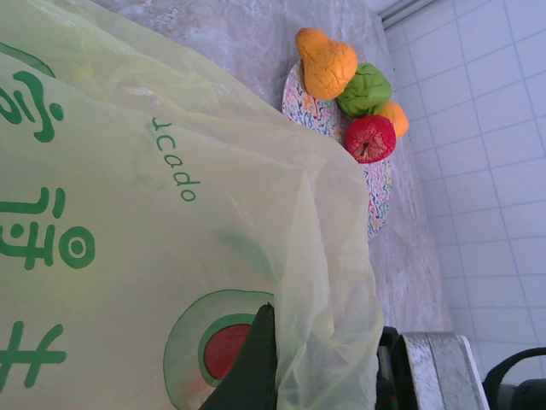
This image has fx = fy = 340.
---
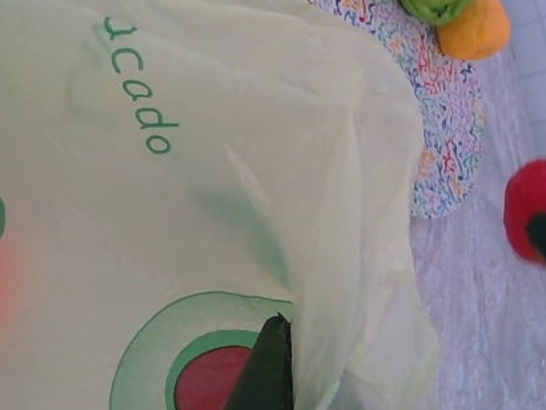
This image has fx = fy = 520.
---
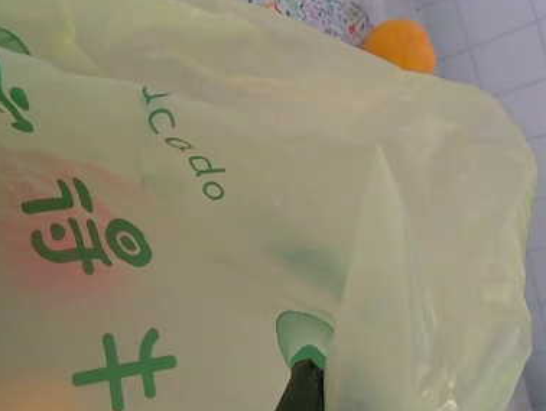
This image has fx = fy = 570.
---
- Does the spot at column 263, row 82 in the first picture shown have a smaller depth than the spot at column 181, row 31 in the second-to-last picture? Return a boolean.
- false
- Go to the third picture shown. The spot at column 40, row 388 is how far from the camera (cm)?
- 21.7cm
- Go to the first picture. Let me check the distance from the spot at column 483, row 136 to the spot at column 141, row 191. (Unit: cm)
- 67.1cm
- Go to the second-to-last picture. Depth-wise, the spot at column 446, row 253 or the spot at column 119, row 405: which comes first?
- the spot at column 119, row 405
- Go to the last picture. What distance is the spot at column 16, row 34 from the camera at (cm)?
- 20.1cm
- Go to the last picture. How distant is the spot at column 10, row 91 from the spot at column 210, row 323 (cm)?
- 11.2cm
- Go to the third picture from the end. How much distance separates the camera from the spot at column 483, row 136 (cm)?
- 63.9cm
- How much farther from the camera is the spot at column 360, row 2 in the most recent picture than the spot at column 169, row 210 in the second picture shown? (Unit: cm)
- 32.8cm
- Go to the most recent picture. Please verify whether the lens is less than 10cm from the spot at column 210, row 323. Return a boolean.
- false
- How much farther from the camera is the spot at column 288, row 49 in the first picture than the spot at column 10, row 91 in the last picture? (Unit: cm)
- 22.3cm
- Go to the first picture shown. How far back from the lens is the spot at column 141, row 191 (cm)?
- 19.3cm
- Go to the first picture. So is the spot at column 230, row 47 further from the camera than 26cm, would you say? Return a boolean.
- true
